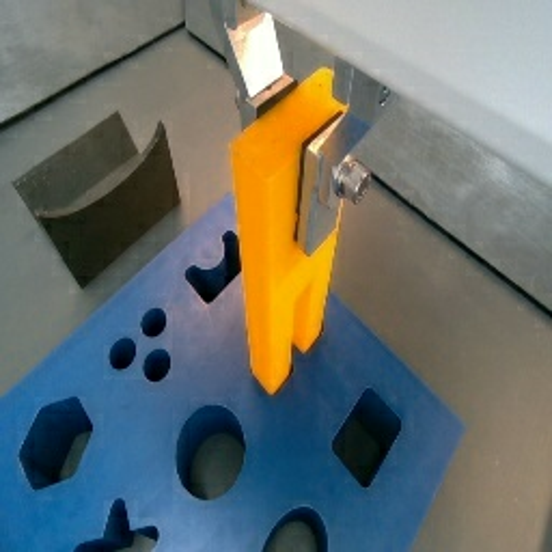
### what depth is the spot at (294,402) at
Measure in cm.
22 centimetres

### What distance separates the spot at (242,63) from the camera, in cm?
12 centimetres

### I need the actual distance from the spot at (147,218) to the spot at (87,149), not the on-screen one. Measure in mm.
92 millimetres

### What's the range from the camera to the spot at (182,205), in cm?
36 centimetres

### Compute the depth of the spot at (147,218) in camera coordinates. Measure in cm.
34 centimetres

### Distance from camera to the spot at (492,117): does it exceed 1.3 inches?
Yes

